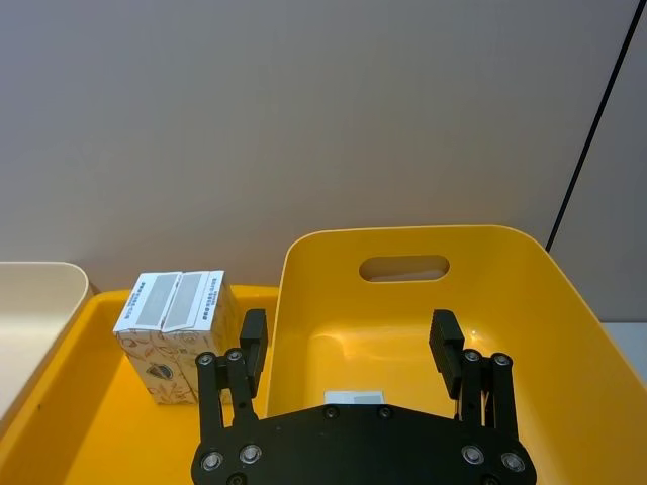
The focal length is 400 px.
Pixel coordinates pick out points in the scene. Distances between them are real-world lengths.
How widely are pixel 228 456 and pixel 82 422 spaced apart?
0.912 feet

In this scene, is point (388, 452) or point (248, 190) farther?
point (248, 190)

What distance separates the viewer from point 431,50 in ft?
0.824

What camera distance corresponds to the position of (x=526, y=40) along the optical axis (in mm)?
245

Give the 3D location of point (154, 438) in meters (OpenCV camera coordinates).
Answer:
(-0.137, 0.158, 0.317)

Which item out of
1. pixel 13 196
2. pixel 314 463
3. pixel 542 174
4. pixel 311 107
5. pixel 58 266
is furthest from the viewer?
pixel 58 266

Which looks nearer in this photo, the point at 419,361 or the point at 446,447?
the point at 446,447

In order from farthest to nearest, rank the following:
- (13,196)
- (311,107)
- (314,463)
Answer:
(13,196) > (311,107) > (314,463)

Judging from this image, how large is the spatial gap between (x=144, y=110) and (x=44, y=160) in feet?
0.328

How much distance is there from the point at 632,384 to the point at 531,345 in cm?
9.8

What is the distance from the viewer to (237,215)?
34.0 cm

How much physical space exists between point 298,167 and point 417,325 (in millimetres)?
197

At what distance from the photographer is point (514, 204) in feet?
1.057

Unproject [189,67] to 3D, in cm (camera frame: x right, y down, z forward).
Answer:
(-9.1, -11.7, 26.4)

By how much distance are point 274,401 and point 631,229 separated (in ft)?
1.049

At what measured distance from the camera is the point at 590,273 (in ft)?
1.187

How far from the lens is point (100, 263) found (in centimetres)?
38.0

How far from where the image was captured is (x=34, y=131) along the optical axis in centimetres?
29.7

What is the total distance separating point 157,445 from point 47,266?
0.651ft

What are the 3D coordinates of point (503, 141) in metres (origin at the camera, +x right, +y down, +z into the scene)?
(0.130, -0.073, 0.288)

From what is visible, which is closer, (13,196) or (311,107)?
(311,107)

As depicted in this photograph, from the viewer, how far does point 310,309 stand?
372mm

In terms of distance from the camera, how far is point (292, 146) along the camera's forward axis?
0.297 meters
